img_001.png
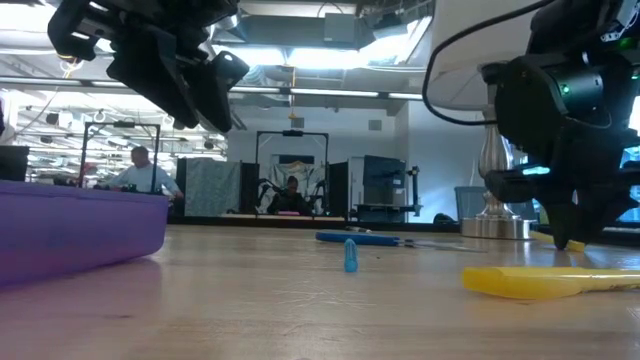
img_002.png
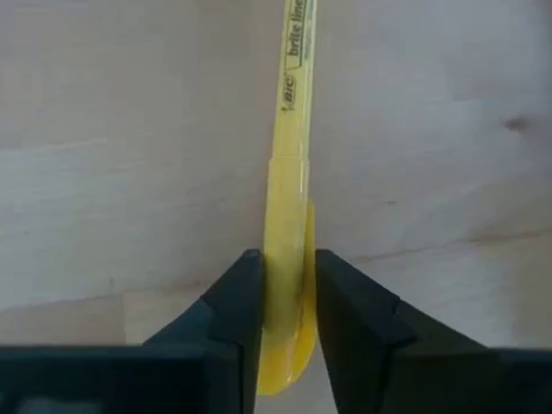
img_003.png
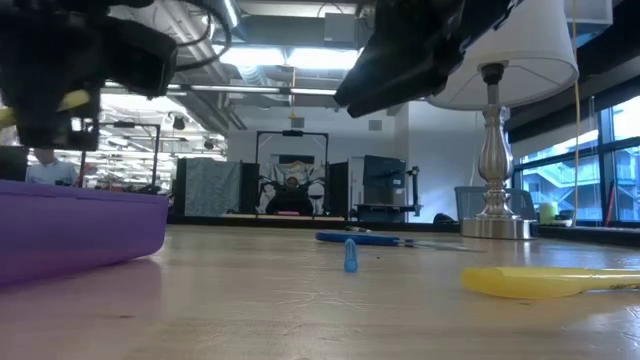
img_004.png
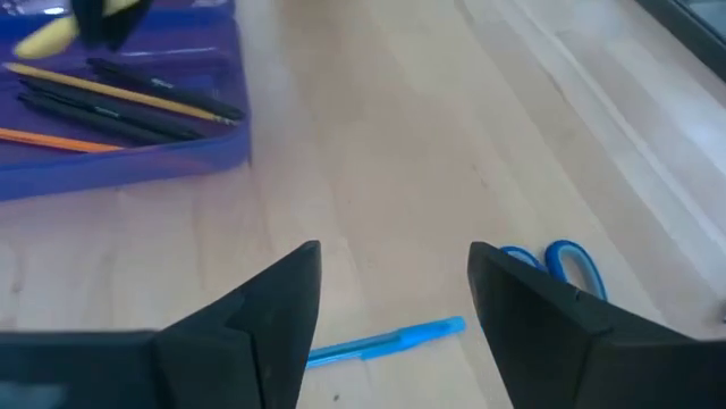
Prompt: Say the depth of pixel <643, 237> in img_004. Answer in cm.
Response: 27.2 centimetres.

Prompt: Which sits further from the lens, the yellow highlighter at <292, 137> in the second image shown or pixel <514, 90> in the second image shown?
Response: Pixel <514, 90> in the second image shown.

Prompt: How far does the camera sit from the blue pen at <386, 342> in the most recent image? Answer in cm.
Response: 21.1 centimetres.

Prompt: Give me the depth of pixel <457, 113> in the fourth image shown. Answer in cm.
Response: 31.6 centimetres.

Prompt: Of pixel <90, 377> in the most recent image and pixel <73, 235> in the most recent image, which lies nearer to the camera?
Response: Pixel <90, 377> in the most recent image.

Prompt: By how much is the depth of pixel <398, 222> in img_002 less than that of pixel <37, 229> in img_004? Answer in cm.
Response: 10.6 centimetres.

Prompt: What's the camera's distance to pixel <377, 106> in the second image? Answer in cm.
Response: 12.4 centimetres.

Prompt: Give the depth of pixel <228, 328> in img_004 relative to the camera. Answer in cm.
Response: 6.0 centimetres.

